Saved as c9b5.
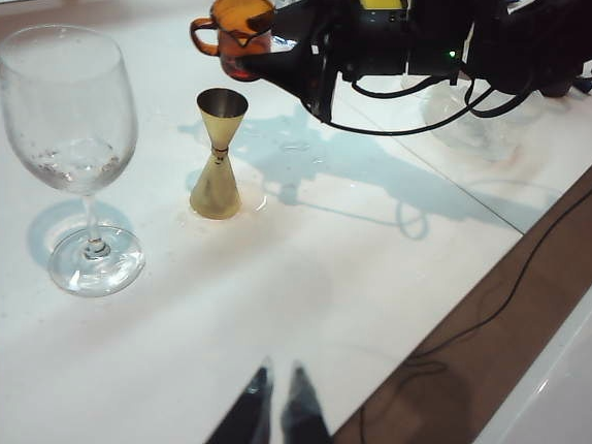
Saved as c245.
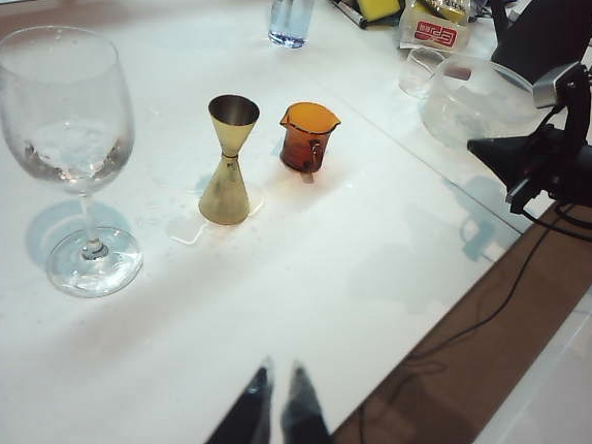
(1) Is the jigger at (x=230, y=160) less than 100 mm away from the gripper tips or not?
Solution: No
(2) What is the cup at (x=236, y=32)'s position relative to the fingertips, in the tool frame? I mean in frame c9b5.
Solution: About 75 mm to the left, 4 mm up and 377 mm forward.
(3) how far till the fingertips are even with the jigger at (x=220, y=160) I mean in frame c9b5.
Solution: Estimated 335 mm.
